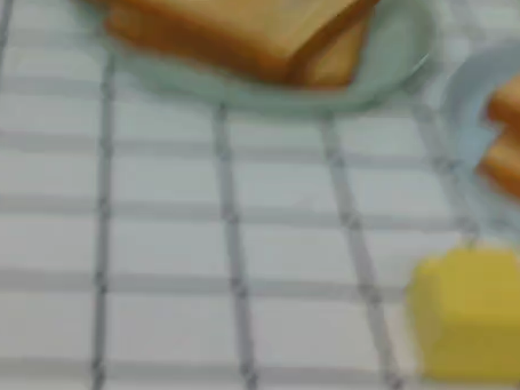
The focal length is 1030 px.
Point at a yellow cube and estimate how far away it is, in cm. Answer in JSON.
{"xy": [478, 319], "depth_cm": 32.4}
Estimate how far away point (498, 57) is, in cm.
48.9
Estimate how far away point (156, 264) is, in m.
0.34
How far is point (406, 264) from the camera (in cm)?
36.6
